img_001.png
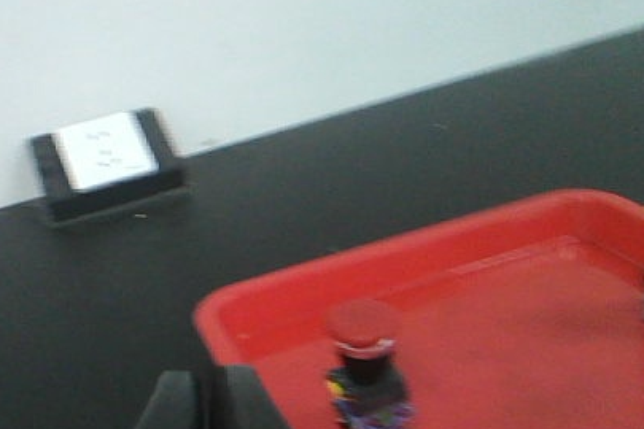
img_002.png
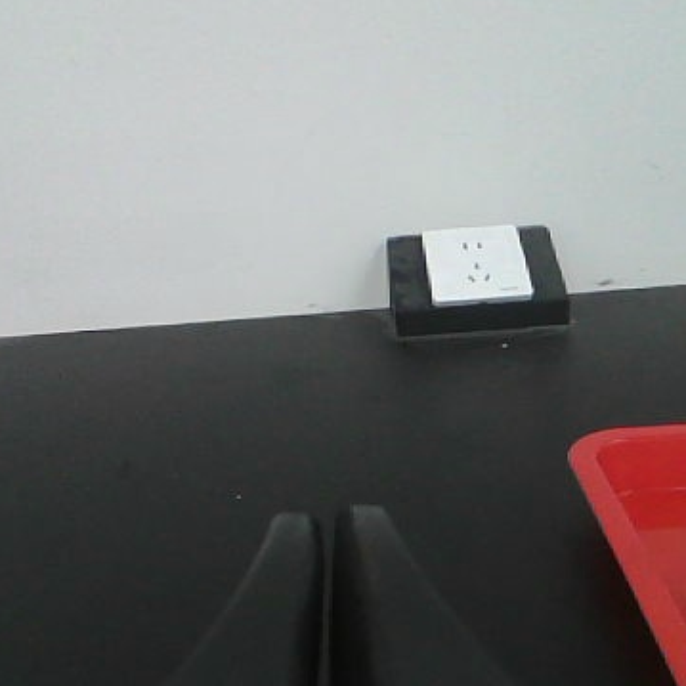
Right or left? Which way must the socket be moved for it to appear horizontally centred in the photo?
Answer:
left
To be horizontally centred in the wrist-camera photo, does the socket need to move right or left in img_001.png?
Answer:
right
